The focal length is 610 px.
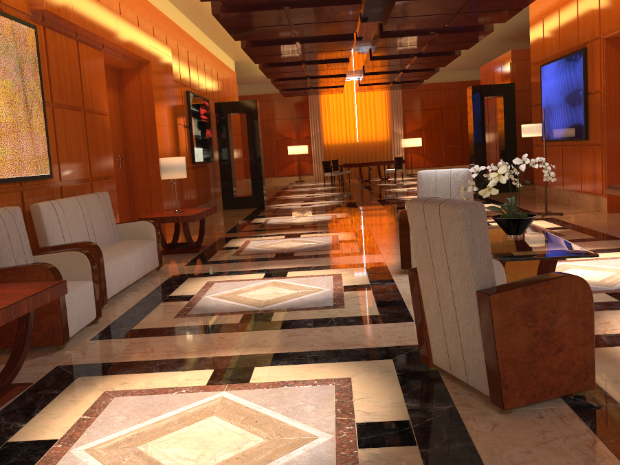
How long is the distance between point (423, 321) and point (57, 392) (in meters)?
2.04

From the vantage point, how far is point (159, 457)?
259 cm

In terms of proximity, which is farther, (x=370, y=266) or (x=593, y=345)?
(x=370, y=266)

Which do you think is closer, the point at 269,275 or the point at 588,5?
the point at 269,275

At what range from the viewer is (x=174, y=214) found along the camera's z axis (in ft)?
25.8

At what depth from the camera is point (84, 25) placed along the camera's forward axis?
264 inches

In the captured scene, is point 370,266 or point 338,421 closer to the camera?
point 338,421

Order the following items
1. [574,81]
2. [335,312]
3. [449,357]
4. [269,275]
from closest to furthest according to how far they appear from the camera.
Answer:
[449,357] < [335,312] < [269,275] < [574,81]

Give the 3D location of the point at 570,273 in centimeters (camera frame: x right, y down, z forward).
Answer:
(234, 36, 543)

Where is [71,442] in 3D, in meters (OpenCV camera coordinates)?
(-1.07, 0.94, 2.78)

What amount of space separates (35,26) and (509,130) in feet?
35.5

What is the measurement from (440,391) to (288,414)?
0.77 metres

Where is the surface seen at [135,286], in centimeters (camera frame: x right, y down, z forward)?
(-175, 54, 617)

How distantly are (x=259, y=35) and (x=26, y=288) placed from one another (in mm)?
7806

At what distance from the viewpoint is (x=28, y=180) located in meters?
5.61

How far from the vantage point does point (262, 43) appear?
1152 cm

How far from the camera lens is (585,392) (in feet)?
9.41

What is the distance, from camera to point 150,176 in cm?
939

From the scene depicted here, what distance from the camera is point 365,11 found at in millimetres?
12965

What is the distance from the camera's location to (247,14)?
8.84 m

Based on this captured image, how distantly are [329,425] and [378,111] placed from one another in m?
23.3

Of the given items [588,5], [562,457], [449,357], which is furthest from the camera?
[588,5]

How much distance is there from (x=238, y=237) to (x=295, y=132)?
16.8 metres
